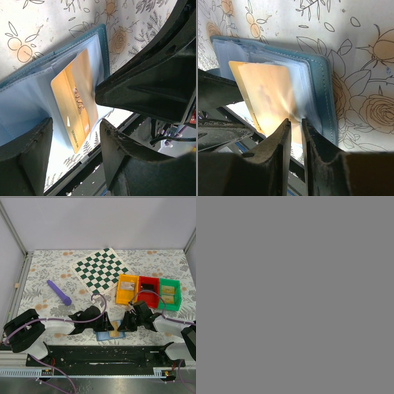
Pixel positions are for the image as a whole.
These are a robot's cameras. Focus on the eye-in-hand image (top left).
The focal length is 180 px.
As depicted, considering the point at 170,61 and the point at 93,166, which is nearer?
the point at 170,61

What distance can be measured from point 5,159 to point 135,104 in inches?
5.22

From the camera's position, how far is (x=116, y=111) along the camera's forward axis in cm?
23.8

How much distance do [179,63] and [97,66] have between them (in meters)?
0.07

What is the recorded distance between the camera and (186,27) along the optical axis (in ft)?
0.44

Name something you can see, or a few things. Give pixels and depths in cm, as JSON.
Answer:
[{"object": "card holder", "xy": [1, 114], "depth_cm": 11.5}]

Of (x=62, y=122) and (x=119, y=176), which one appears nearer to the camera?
(x=119, y=176)

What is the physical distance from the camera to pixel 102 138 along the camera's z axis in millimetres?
134

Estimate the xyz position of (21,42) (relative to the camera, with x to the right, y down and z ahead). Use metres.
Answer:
(-0.055, -0.040, 0.121)

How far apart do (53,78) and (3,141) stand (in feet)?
0.20

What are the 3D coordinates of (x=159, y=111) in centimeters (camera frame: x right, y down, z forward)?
(5.6, 1.3, 16.8)

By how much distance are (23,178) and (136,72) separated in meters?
0.12

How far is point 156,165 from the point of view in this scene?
1.79 inches

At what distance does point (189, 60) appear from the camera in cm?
14.2

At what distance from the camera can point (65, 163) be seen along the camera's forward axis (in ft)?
0.62

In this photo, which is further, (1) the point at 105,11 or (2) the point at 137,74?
(1) the point at 105,11

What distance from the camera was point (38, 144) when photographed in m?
0.09

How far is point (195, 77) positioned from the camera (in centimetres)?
14.1
